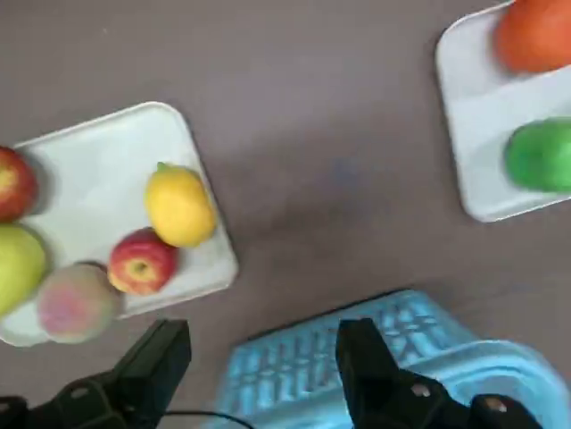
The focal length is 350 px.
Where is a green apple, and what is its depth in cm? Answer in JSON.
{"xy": [541, 153], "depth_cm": 33.4}
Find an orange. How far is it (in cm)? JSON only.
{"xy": [534, 31], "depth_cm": 29.6}
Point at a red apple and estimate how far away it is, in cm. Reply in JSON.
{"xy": [140, 262], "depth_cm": 34.7}
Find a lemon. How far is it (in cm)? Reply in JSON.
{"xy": [180, 206], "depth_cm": 32.7}
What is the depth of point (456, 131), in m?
0.375
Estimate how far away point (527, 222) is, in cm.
40.4
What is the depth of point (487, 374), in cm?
24.6
